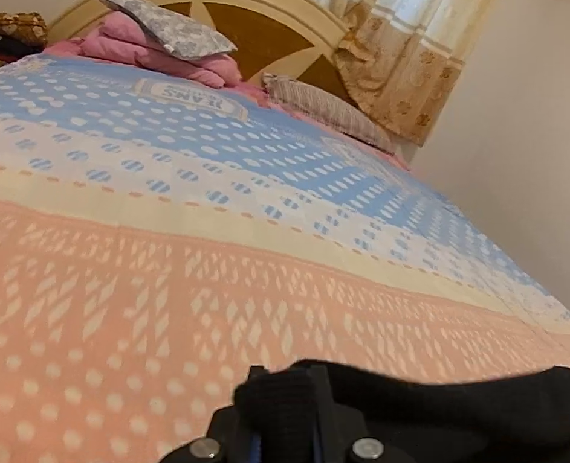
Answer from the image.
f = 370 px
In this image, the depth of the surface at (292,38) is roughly 160.5 cm.
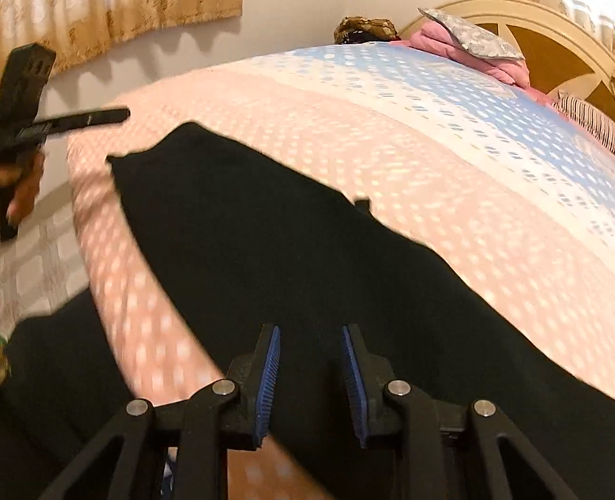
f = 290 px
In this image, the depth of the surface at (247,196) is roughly 23.2 cm.
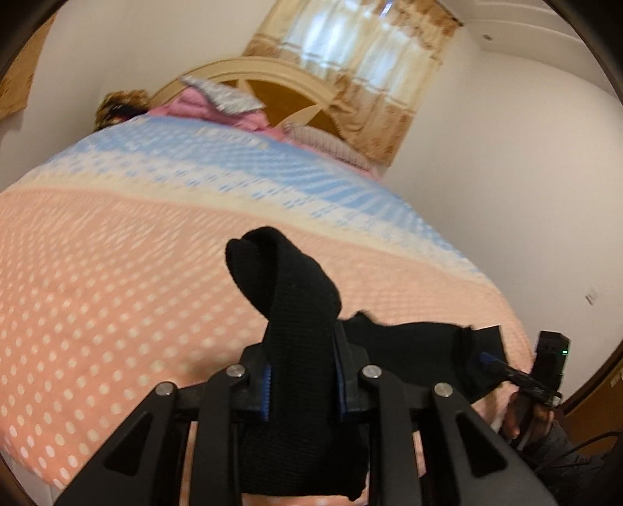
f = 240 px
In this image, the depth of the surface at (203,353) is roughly 19.0 cm.
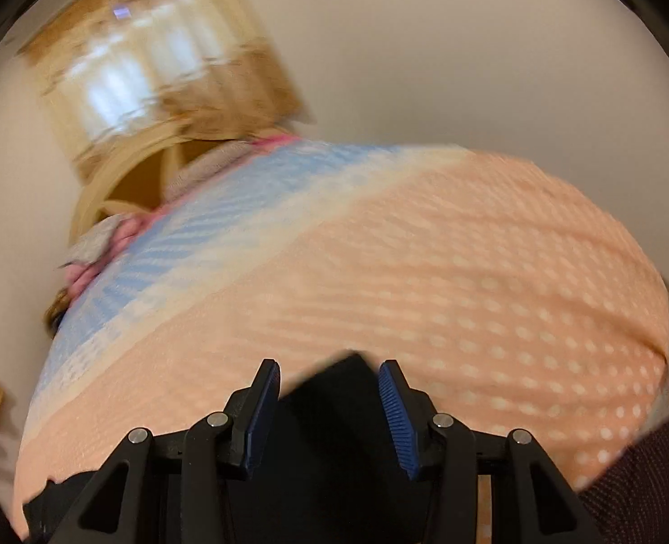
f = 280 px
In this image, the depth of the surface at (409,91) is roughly 122.4 cm.
